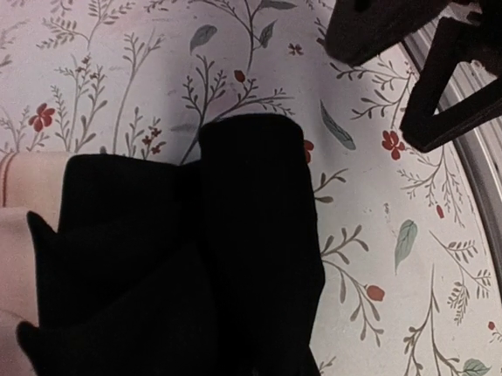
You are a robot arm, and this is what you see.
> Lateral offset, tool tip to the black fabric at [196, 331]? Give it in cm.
2.5 cm left
